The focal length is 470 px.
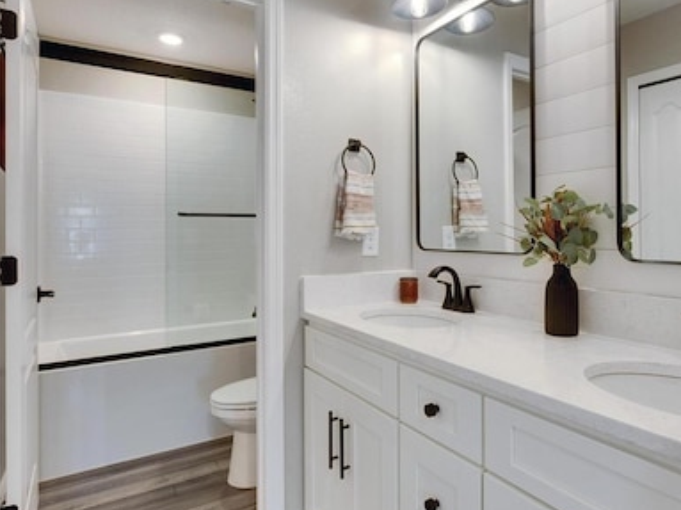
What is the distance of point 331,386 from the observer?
168cm

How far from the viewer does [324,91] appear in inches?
73.6

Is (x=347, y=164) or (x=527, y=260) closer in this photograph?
(x=527, y=260)

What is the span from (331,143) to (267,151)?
10.9 inches

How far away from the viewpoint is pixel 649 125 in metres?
1.21

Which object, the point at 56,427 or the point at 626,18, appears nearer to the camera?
the point at 626,18

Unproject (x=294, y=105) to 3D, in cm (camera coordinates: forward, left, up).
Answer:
(181, 17, 58)

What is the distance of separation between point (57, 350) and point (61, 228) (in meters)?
0.74

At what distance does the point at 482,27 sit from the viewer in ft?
5.75

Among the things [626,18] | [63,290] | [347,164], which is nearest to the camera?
[626,18]

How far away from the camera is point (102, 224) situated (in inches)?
125

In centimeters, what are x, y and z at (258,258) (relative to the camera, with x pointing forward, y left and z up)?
(185, 30, -1)

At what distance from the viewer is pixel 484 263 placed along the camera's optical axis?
1.78 meters

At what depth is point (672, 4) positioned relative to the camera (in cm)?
115

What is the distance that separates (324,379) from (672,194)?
1247mm

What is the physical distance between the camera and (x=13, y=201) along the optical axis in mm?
1487

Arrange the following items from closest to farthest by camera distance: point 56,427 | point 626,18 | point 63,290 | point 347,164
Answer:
1. point 626,18
2. point 347,164
3. point 56,427
4. point 63,290

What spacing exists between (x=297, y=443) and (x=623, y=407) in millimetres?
1365

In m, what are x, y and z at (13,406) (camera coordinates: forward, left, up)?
(1.51, 0.95, -0.44)

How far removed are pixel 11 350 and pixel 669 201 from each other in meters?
1.91

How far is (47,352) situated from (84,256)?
1.96 ft

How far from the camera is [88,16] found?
2.64 metres
